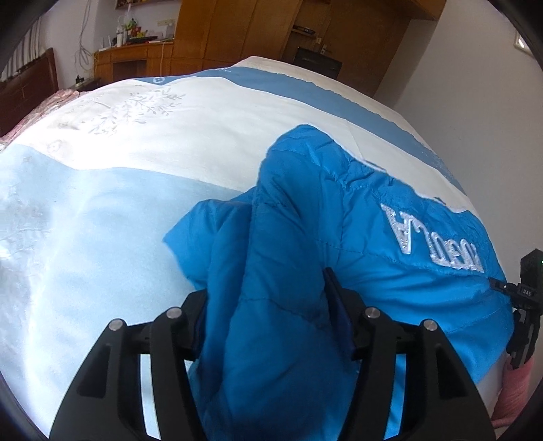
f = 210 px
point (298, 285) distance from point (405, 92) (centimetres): 245.7
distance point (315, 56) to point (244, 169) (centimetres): 190.9
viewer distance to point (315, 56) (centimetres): 140.3
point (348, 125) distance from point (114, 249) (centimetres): 49.4
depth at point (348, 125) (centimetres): 42.8
